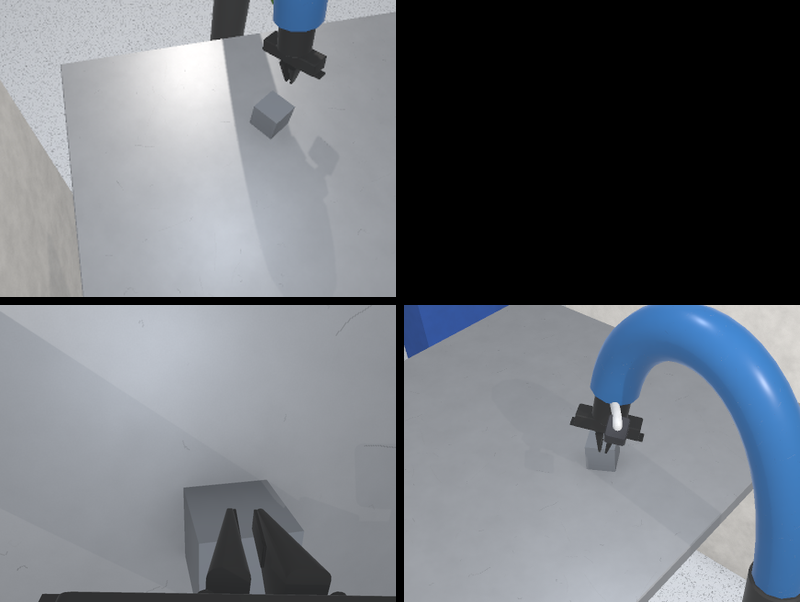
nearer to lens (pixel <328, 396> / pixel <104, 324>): pixel <104, 324>
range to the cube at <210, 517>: 7.3 inches
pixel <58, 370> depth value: 6.8 inches
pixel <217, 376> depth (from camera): 7.4 inches
